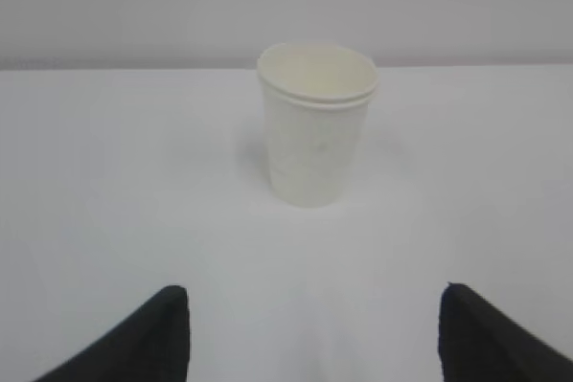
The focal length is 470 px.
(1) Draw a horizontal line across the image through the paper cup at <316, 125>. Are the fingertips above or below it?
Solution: below
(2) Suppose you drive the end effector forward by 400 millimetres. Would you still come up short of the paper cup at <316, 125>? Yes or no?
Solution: no
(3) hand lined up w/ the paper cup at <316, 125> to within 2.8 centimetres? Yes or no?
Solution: yes
